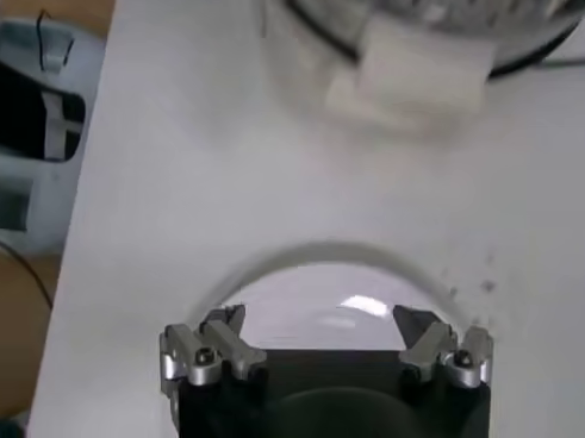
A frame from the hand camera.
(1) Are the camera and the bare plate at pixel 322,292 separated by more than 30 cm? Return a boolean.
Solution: true
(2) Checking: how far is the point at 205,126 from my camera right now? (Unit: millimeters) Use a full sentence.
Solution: The estimated depth of the point at 205,126 from the camera is 425 mm.
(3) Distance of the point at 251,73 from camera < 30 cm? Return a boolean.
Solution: false
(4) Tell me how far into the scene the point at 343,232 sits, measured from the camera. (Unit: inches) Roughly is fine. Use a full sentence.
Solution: The point at 343,232 lies at roughly 16 in from the camera.
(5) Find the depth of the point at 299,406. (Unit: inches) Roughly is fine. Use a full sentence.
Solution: Measured from the camera, the point at 299,406 is 5 in away.
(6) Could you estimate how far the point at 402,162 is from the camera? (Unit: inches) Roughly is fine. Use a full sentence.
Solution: In this image, the depth of the point at 402,162 is roughly 17 in.
